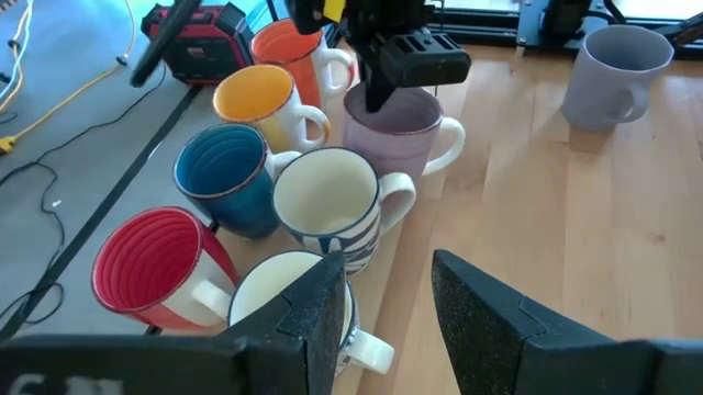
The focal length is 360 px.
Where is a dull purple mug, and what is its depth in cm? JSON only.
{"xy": [626, 54], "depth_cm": 42.5}
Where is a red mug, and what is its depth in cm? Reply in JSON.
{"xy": [165, 263], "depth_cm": 31.6}
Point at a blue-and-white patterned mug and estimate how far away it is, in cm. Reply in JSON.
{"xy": [331, 191], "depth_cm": 28.8}
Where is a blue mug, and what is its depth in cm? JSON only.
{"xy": [227, 168], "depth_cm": 35.8}
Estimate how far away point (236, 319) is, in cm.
23.3
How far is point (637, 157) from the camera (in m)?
0.43
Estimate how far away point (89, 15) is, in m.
2.73
